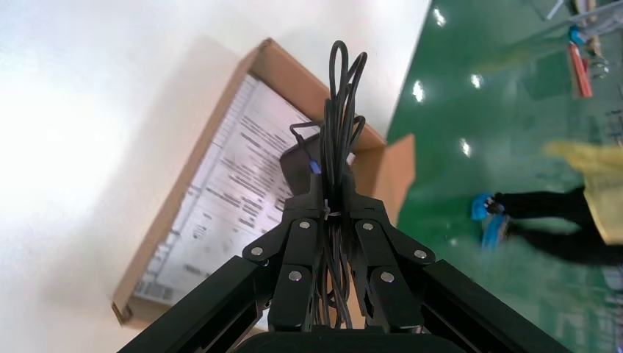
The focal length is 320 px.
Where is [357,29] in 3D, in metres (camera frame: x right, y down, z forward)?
(0.054, -0.183, 0.390)

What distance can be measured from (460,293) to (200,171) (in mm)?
223

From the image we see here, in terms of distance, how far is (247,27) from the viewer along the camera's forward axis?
30.4 cm

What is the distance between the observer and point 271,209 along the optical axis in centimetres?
29.0

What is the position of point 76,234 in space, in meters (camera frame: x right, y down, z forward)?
(-0.158, 0.037, 0.212)

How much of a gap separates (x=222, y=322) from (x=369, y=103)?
34.3 centimetres

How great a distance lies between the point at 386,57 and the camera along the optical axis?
1.367 ft

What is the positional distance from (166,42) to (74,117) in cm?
9.2

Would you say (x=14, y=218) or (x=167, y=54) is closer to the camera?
(x=14, y=218)

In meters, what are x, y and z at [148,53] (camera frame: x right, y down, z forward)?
(-0.130, -0.100, 0.251)

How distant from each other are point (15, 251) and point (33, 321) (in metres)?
0.044

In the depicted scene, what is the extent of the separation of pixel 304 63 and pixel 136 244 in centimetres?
23.3

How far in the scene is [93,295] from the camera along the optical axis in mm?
213

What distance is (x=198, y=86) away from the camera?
0.887 ft

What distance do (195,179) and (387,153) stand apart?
7.86 inches

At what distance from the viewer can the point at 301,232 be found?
11.0 cm

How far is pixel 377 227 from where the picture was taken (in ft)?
0.370

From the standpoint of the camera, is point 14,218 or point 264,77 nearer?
point 14,218

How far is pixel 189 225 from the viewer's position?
0.818 ft

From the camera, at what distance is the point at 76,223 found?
212mm
